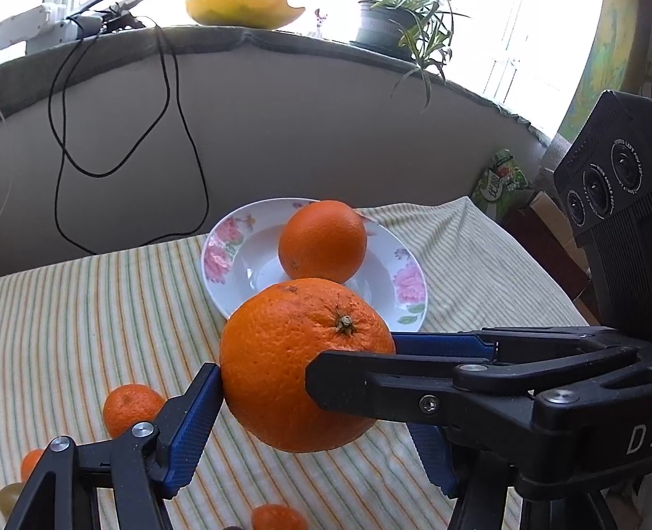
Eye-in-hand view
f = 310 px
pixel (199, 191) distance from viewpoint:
45 centimeters
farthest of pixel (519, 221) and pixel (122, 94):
Pixel (519, 221)
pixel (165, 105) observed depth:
31 centimeters
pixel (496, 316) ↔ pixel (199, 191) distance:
45 centimeters
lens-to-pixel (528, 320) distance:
30 centimeters
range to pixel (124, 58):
25 centimeters
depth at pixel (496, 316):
29 centimeters
